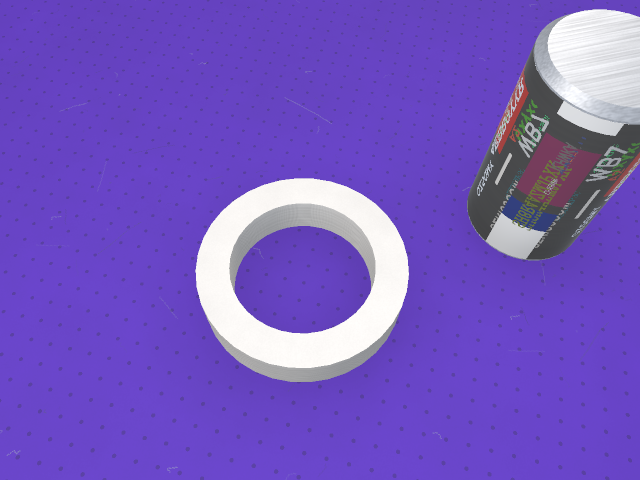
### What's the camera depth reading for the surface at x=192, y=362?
Approx. 28 centimeters

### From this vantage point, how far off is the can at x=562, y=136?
Approx. 23 centimeters

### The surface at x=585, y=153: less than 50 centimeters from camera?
Yes

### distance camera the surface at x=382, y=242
Approx. 29 centimeters

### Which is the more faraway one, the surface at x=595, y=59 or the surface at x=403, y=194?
The surface at x=403, y=194

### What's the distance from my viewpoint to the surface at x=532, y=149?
Approx. 25 centimeters

